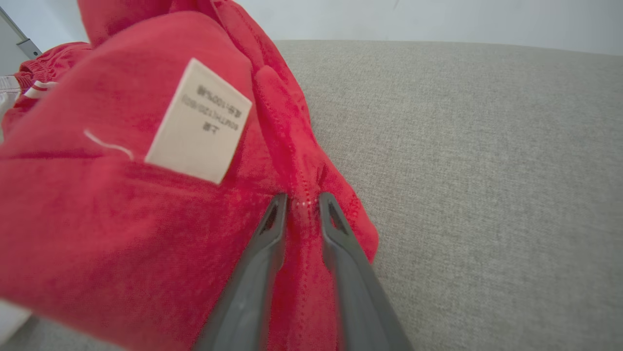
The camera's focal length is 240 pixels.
Q1. Along the camera's viewing axis, how much farther is point (x=474, y=164) than point (x=538, y=323) (inches)? Round it. Format: JSON
A1. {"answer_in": 2}

Q2. Along the camera's viewing axis, how much farther is point (x=509, y=38) than point (x=576, y=163) (inches)? Round it. Format: JSON
A2. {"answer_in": 10}

Q3. Where along the depth axis is point (x=367, y=231), counting from the camera (inches)? Round it. Format: JSON
A3. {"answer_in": 5}

Q4. How far is it from point (x=538, y=323) over to point (x=576, y=163) (inches)? Round it. Format: JSON
A4. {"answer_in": 4}

Q5. What's the depth to point (x=534, y=147) (inches)? Round it. Format: JSON
A5. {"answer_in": 5}

